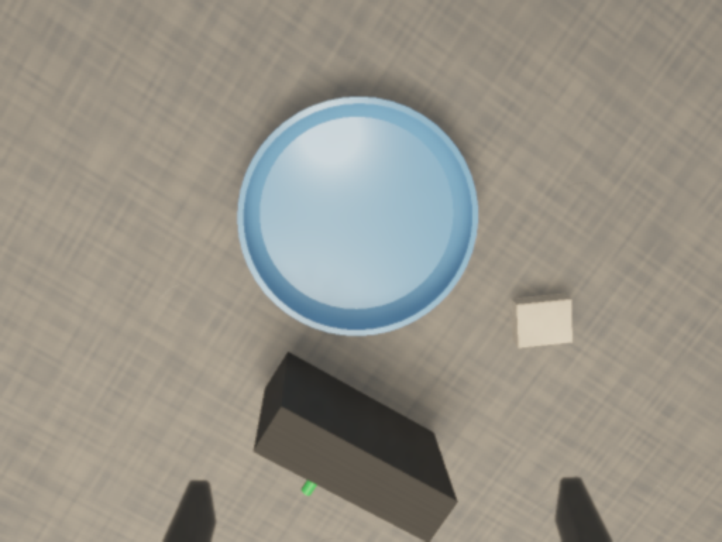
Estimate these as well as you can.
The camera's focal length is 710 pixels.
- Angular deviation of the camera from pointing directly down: 14°
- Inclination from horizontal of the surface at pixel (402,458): 90°
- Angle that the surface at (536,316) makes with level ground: 0°
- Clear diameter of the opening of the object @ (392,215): 13 cm
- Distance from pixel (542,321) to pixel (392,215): 11 cm
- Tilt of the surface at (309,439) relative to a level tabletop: 0°
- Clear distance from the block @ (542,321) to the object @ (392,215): 4 cm
